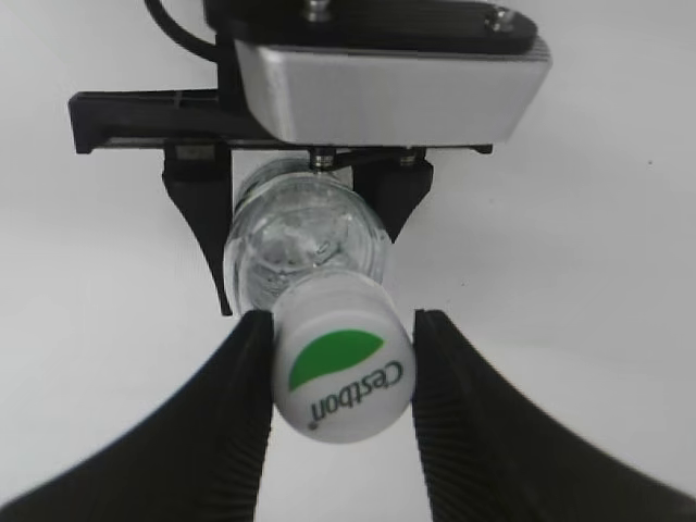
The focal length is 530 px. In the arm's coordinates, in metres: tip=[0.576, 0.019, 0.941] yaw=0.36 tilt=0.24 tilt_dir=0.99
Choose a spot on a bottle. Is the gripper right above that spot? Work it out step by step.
Bottle: at (306, 250)
Where the gripper would land: (345, 353)
Gap right in the picture ≈ -0.001 m
Gap up in the picture ≈ 0.008 m
Picture right, in the arm's axes = (cos(yaw), sin(yaw)) = (cos(0.36), sin(0.36)) = (0.936, 0.352)
Picture up, in the arm's axes = (-sin(yaw), cos(yaw)) = (-0.352, 0.936)
Move = gap right * picture right + gap up * picture up = -0.001 * (0.936, 0.352) + 0.008 * (-0.352, 0.936) = (-0.004, 0.007) m
Goal = tip + move = (0.576, 0.019) + (-0.004, 0.007) = (0.572, 0.026) m
Length of the move = sqrt((-0.004)^2 + 0.007^2) = 0.008 m
Lined up (within 0.02 m)? 0.008 < 0.02, so yes
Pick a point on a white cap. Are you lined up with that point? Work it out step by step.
White cap: at (344, 364)
Where the gripper would land: (345, 353)
Gap right in the picture ≈ -0.002 m
Gap up in the picture ≈ 0.003 m
Picture right, in the arm's axes = (cos(yaw), sin(yaw)) = (cos(0.36), sin(0.36)) = (0.936, 0.352)
Picture up, in the arm's axes = (-sin(yaw), cos(yaw)) = (-0.352, 0.936)
Move = gap right * picture right + gap up * picture up = -0.002 * (0.936, 0.352) + 0.003 * (-0.352, 0.936) = (-0.003, 0.002) m
Goal = tip + move = (0.576, 0.019) + (-0.003, 0.002) = (0.573, 0.021) m
Length of the move = sqrt((-0.003)^2 + 0.002^2) = 0.004 m
Lined up (within 0.02 m)? 0.004 < 0.02, so yes
